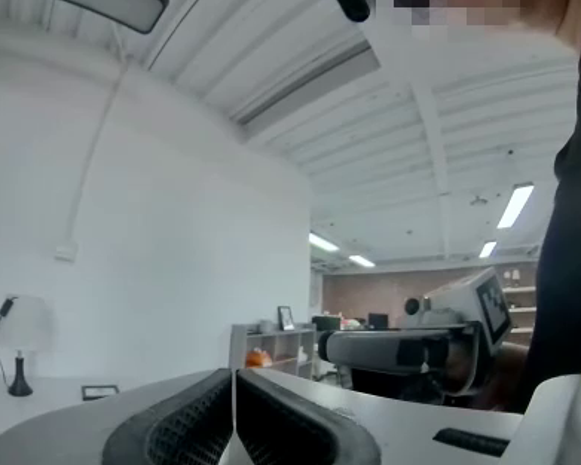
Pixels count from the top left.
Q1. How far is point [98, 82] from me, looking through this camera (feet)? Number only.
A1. 3.0

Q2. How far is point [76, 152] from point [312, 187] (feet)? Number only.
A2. 7.8

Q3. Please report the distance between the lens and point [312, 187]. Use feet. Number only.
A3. 9.1

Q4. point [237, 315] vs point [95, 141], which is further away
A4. point [237, 315]

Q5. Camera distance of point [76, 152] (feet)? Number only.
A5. 2.6

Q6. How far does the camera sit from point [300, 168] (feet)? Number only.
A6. 7.9

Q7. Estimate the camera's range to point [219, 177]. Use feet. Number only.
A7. 5.1

